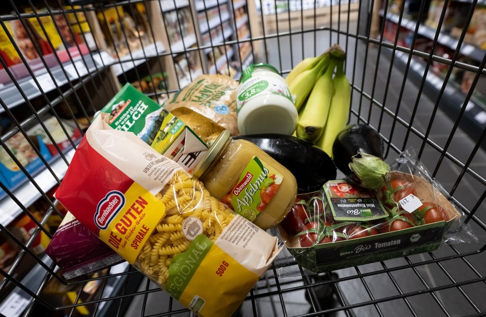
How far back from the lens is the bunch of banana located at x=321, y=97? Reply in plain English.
0.539 m or so.
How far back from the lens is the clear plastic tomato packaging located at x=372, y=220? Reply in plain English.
0.363 m or so.
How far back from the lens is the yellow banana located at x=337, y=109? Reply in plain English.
0.546 m or so.
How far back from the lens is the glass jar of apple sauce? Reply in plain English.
0.344 m or so.
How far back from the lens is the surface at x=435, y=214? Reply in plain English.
0.355 m or so.
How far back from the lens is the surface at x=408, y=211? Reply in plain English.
0.359 m or so.
